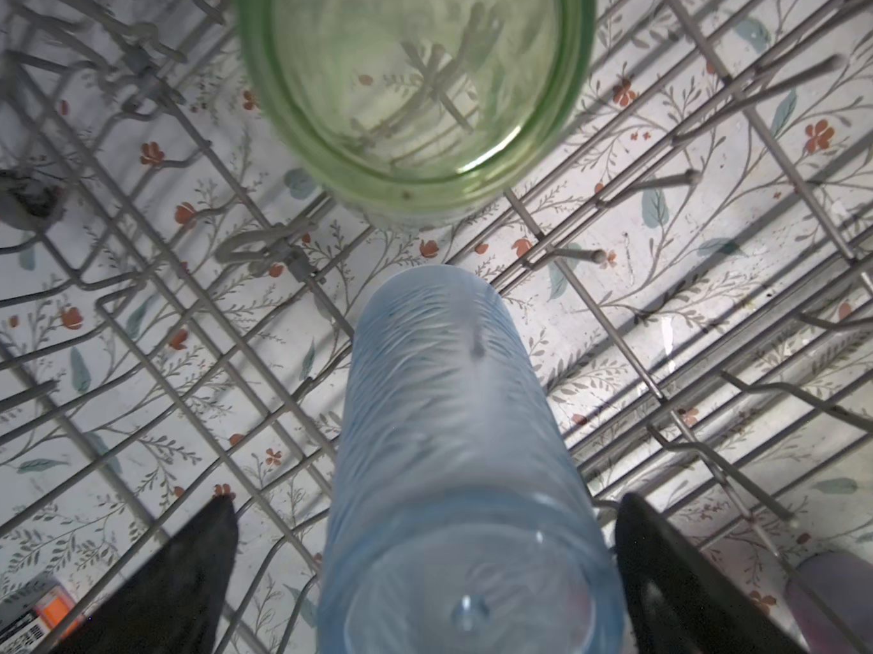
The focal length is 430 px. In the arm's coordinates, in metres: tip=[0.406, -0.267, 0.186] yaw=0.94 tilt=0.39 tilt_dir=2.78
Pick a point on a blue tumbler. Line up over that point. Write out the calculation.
Blue tumbler: at (448, 408)
Going straight down, the gripper lands at: (421, 521)
Offset right in the picture ≈ 0.005 m
Offset up in the picture ≈ 0.016 m
Picture right, in the arm's axes = (cos(yaw), sin(yaw)) = (cos(0.94), sin(0.94)) = (0.590, 0.808)
Picture up, in the arm's axes = (-sin(yaw), cos(yaw)) = (-0.808, 0.590)
Move = offset right × picture right + offset up × picture up = 0.005 × (0.590, 0.808) + 0.016 × (-0.808, 0.590) = (-0.010, 0.013) m
New position = tip + move = (0.406, -0.267) + (-0.010, 0.013) = (0.396, -0.254) m
Length of the move = √((-0.010)² + 0.013²) = 0.016 m
Lined up to begin with (within 0.02 m)? 0.016 < 0.02, so yes
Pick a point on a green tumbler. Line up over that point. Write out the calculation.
Green tumbler: at (415, 43)
Going straight down, the gripper lands at: (421, 521)
Offset right in the picture ≈ 0.002 m
Offset up in the picture ≈ 0.089 m
Picture right, in the arm's axes = (cos(yaw), sin(yaw)) = (cos(0.94), sin(0.94)) = (0.590, 0.808)
Picture up, in the arm's axes = (-sin(yaw), cos(yaw)) = (-0.808, 0.590)
Move = offset right × picture right + offset up × picture up = 0.002 × (0.590, 0.808) + 0.089 × (-0.808, 0.590) = (-0.071, 0.054) m
New position = tip + move = (0.406, -0.267) + (-0.071, 0.054) = (0.335, -0.213) m
Length of the move = √((-0.071)² + 0.054²) = 0.089 m
Lined up to begin with (within 0.02 m)? 0.089 ≥ 0.02, so no
